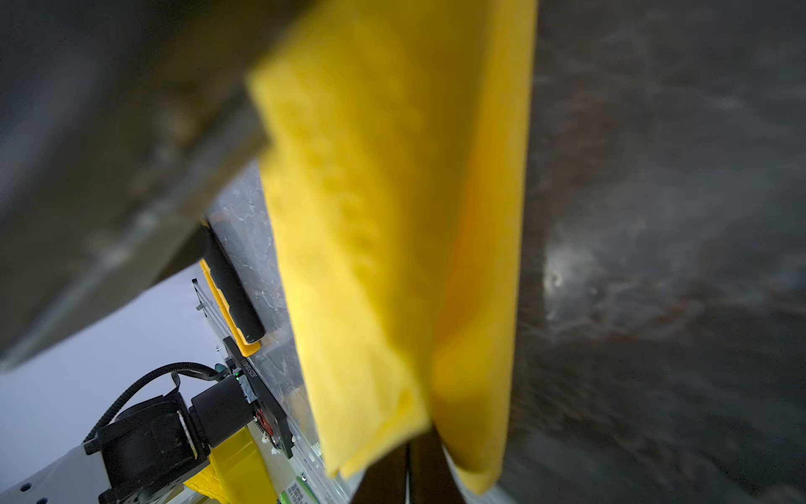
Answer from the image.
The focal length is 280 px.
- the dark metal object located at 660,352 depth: 4.4 centimetres
